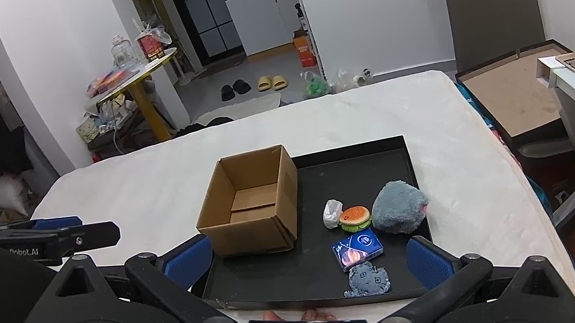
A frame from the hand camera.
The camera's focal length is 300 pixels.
Tip to tip, the blue packet measures about 0.071 metres.
Seen from the camera, of the cardboard box at (264, 184) and the grey plush at (400, 204) the further one is the cardboard box.
Going straight from the cardboard box at (264, 184) to the black tray at (305, 276) covers 0.245 metres.
